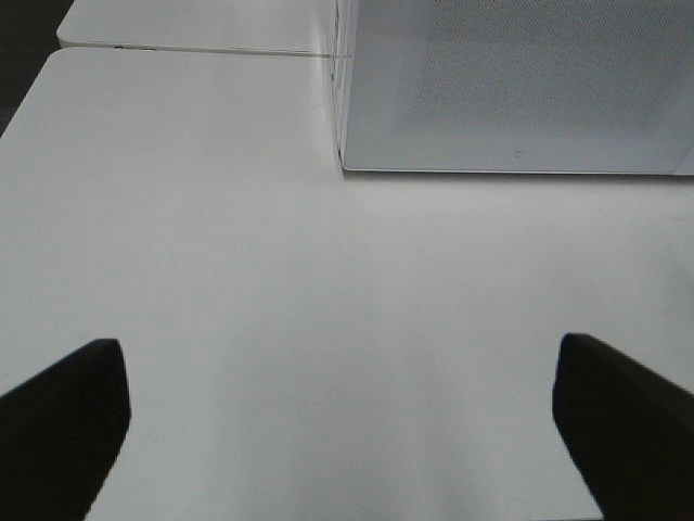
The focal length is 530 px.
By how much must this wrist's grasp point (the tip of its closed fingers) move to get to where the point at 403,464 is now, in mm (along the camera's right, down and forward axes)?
(38, 115, 227)

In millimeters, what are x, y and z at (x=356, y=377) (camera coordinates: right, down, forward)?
(8, 102, 388)

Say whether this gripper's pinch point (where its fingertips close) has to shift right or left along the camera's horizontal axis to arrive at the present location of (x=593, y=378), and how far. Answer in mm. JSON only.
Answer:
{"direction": "right", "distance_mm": 49}

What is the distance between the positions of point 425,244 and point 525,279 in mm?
88

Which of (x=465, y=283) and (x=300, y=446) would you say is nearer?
(x=300, y=446)

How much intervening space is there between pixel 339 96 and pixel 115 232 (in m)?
0.242

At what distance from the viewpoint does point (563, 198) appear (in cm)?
52.4

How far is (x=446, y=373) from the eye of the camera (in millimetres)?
393

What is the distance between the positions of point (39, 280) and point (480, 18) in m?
0.402

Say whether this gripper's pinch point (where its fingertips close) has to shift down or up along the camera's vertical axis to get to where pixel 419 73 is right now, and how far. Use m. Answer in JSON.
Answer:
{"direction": "up", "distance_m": 0.166}

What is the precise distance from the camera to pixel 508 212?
0.507m

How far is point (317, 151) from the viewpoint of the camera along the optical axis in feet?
1.840

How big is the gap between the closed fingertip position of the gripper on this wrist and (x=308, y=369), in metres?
0.278

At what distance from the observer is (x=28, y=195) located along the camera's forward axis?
1.634ft

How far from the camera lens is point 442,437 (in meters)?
0.360

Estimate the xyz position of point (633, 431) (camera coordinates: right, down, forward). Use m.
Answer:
(0.050, 0.034, 0.094)

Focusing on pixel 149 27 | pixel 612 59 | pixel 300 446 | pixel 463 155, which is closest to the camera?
pixel 300 446

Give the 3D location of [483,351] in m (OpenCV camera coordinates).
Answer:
(0.105, 0.086, 0.406)

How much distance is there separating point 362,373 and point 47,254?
11.11 inches

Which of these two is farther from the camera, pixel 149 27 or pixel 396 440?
pixel 149 27

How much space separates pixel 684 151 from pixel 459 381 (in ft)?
1.075

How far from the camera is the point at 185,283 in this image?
0.438 meters

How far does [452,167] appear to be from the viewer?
51.9 cm

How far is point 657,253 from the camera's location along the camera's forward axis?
18.83 inches

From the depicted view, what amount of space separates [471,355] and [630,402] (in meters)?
0.318

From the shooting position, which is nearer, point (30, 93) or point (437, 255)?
point (437, 255)

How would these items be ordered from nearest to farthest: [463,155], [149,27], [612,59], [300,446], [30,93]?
1. [300,446]
2. [612,59]
3. [463,155]
4. [30,93]
5. [149,27]
